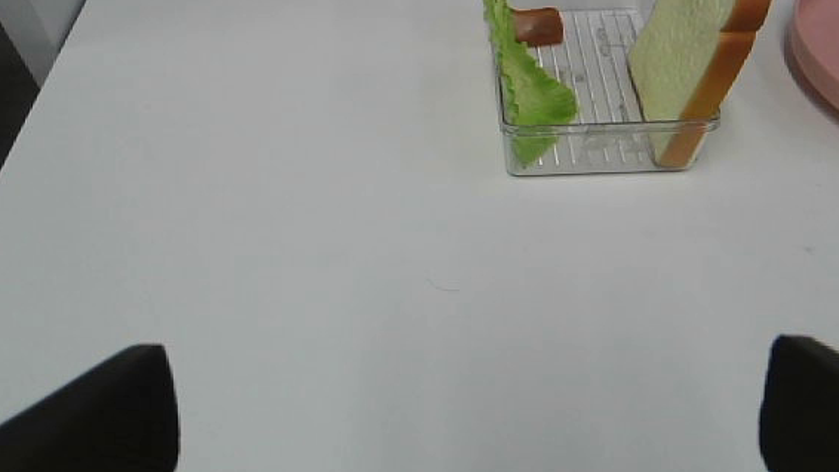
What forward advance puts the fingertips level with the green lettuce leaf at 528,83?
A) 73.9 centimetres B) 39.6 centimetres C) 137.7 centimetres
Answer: B
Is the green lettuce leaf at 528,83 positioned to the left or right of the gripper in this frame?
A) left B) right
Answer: B
